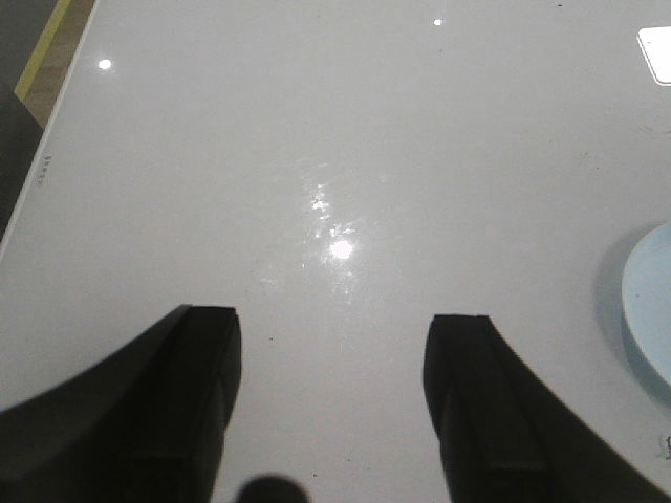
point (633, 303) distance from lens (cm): 43.4
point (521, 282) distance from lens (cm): 45.4
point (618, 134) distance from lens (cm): 53.0
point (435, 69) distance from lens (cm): 60.4
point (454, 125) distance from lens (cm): 55.7
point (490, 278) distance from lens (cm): 45.9
